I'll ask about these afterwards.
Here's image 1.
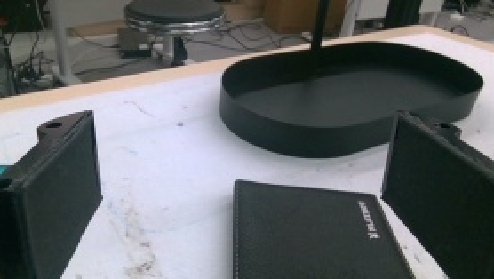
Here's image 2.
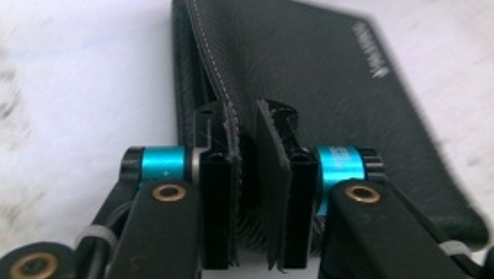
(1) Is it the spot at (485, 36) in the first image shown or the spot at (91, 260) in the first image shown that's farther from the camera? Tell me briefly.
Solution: The spot at (485, 36) in the first image shown is the farther one.
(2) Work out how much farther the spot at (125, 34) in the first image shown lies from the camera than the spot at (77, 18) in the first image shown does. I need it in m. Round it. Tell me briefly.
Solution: I'd say 0.5 m.
